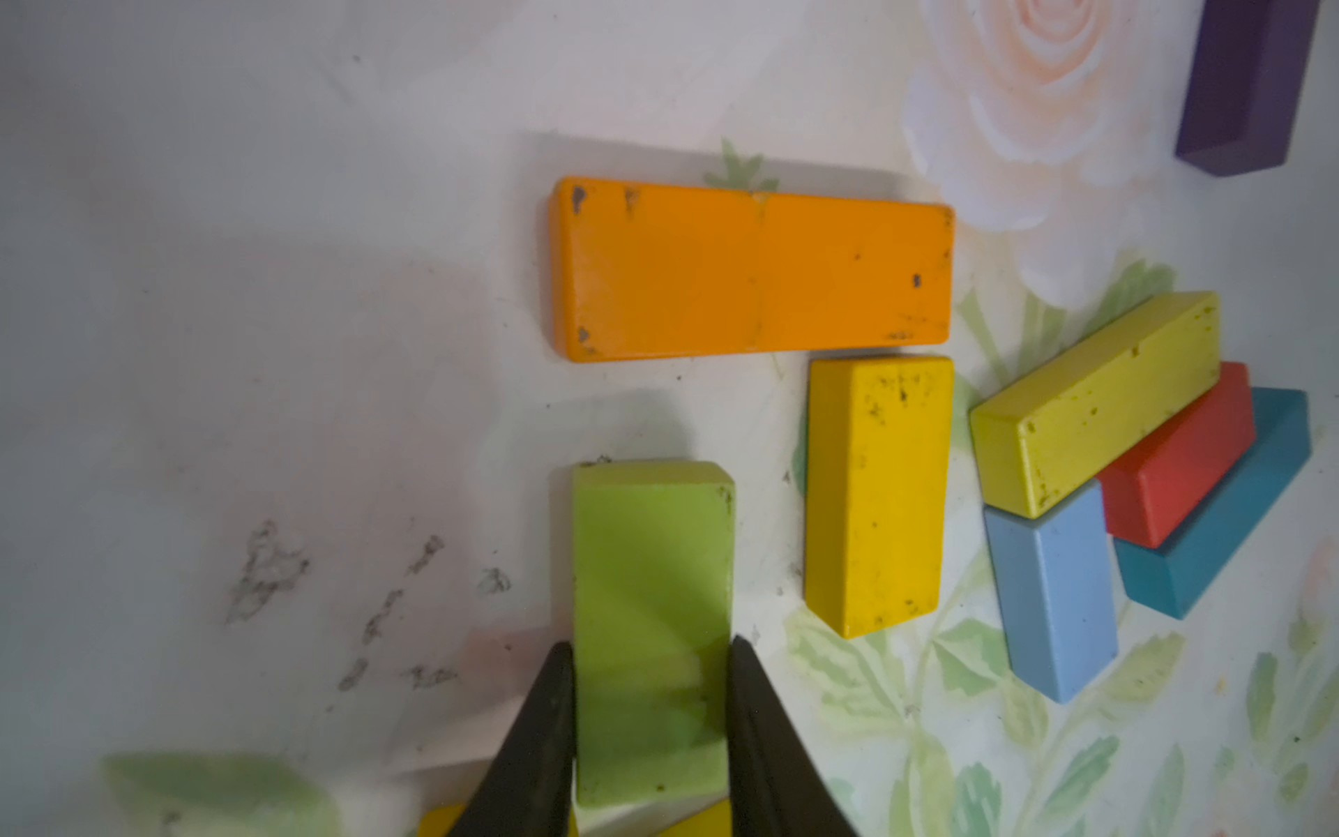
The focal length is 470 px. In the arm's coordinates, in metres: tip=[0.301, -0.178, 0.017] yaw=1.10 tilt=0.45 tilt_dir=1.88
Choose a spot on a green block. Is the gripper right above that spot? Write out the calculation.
Green block: pixel (653, 579)
Going straight down, the gripper lands at: (655, 670)
Error right in the picture ≈ -0.002 m
Error up in the picture ≈ 0.023 m
Picture right, in the arm's axes = (cos(yaw), sin(yaw)) = (cos(1.10), sin(1.10)) = (0.454, 0.891)
Picture up, in the arm's axes = (-sin(yaw), cos(yaw)) = (-0.891, 0.454)
Move = error right × picture right + error up × picture up = -0.002 × (0.454, 0.891) + 0.023 × (-0.891, 0.454) = (-0.021, 0.009) m
New position = tip + move = (0.301, -0.178) + (-0.021, 0.009) = (0.280, -0.169) m
Length of the move = √((-0.021)² + 0.009²) = 0.023 m
Lined up (within 0.02 m)? 0.023 ≥ 0.02, so no
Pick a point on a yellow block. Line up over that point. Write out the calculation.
Yellow block: pixel (876, 494)
Going straight down, the gripper lands at: (655, 670)
Error right in the picture ≈ 0.052 m
Error up in the picture ≈ 0.030 m
Picture right, in the arm's axes = (cos(yaw), sin(yaw)) = (cos(1.10), sin(1.10)) = (0.454, 0.891)
Picture up, in the arm's axes = (-sin(yaw), cos(yaw)) = (-0.891, 0.454)
Move = error right × picture right + error up × picture up = 0.052 × (0.454, 0.891) + 0.030 × (-0.891, 0.454) = (-0.003, 0.060) m
New position = tip + move = (0.301, -0.178) + (-0.003, 0.060) = (0.298, -0.118) m
Length of the move = √((-0.003)² + 0.060²) = 0.060 m
Lined up already (within 0.02 m)? 0.060 ≥ 0.02, so no
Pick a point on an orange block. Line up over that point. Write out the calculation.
Orange block: pixel (749, 270)
Going straight down, the gripper lands at: (655, 670)
Error right in the picture ≈ 0.018 m
Error up in the picture ≈ 0.074 m
Picture right, in the arm's axes = (cos(yaw), sin(yaw)) = (cos(1.10), sin(1.10)) = (0.454, 0.891)
Picture up, in the arm's axes = (-sin(yaw), cos(yaw)) = (-0.891, 0.454)
Move = error right × picture right + error up × picture up = 0.018 × (0.454, 0.891) + 0.074 × (-0.891, 0.454) = (-0.058, 0.050) m
New position = tip + move = (0.301, -0.178) + (-0.058, 0.050) = (0.243, -0.128) m
Length of the move = √((-0.058)² + 0.050²) = 0.077 m
Lined up already (within 0.02 m)? 0.077 ≥ 0.02, so no
